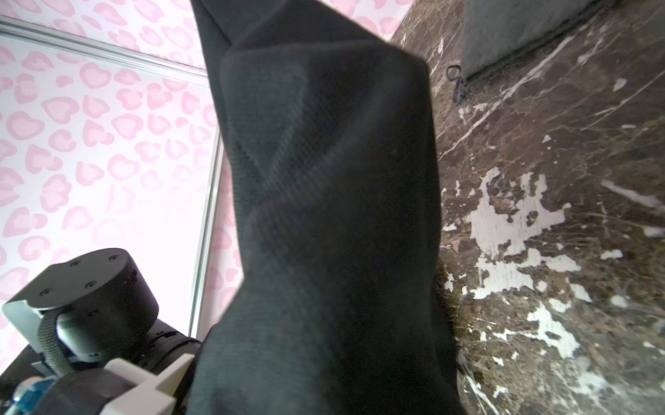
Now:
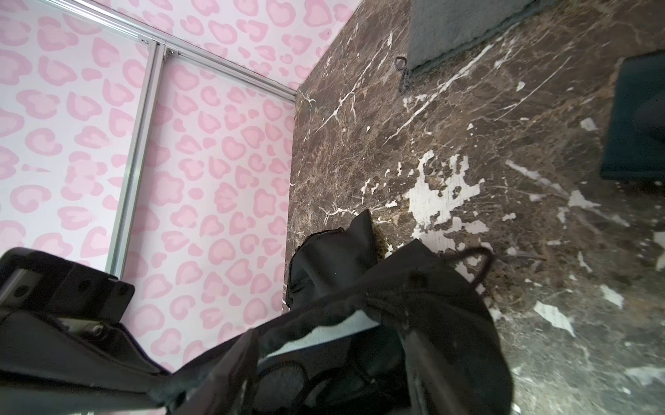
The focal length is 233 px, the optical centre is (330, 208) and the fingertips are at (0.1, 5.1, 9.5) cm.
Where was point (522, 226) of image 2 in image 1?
[634, 269]
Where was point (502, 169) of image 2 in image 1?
[596, 192]
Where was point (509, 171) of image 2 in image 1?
[608, 194]
